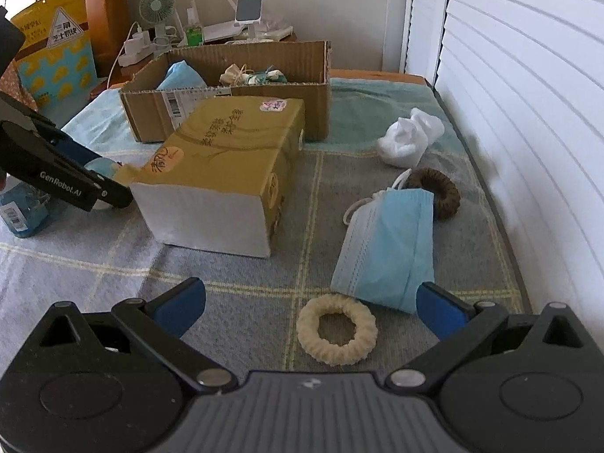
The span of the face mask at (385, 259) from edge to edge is 5.2 centimetres.
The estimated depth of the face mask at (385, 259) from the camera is 18.2 centimetres.
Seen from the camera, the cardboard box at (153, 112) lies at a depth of 30.9 centimetres.
